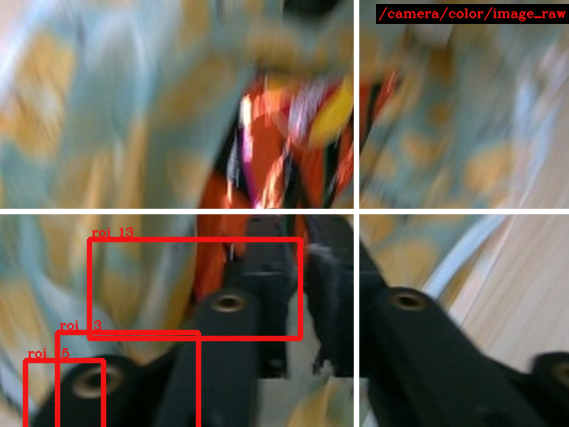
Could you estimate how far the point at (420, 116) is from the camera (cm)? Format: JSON {"answer_cm": 24.0}
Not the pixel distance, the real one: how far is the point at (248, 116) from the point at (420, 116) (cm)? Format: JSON {"answer_cm": 11.1}
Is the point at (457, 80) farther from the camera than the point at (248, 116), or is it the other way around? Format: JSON {"answer": "point at (457, 80)"}
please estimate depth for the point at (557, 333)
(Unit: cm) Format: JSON {"answer_cm": 19.5}
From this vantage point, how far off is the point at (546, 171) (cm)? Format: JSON {"answer_cm": 22.9}
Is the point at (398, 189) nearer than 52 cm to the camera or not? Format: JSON {"answer": true}
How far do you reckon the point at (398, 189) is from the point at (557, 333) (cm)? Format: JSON {"answer_cm": 10.4}
